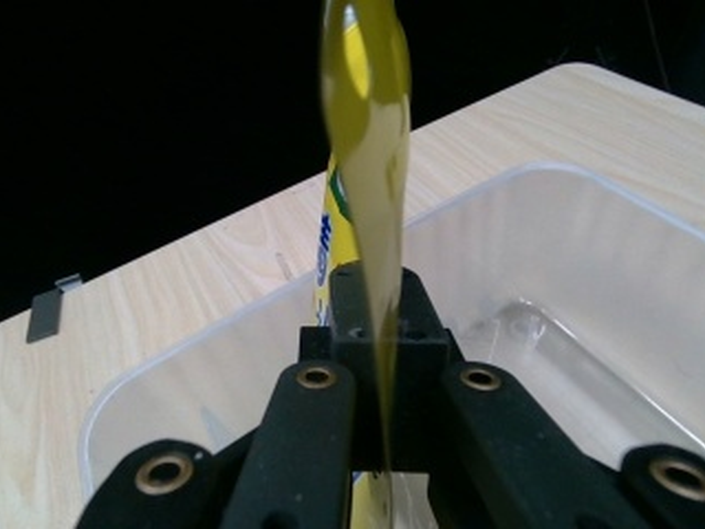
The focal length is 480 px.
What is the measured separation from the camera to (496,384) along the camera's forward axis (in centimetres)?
7.0

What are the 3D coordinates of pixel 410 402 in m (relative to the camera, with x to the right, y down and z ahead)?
(0.009, 0.022, 0.077)

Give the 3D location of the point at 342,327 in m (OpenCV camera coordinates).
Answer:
(-0.002, 0.010, 0.080)

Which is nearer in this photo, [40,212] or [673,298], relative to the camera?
[673,298]

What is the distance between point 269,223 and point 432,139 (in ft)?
0.516

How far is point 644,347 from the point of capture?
234 mm

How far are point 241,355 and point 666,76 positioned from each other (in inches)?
51.16

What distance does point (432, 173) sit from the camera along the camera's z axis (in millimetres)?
380

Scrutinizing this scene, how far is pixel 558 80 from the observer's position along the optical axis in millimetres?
450

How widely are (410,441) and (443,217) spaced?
151mm

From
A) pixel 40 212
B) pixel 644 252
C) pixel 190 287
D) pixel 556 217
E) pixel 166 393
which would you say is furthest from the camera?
pixel 40 212

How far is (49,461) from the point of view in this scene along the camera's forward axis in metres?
0.256

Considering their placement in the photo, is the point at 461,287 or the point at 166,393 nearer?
the point at 166,393

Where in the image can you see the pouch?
(366, 142)

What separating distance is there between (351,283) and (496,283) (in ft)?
0.642

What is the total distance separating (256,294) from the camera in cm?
31.9

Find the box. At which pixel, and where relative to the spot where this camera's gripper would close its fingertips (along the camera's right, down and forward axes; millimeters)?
(624,287), offset (123, 4, 115)

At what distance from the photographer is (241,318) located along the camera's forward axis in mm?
193

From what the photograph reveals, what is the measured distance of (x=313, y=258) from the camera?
0.335 meters
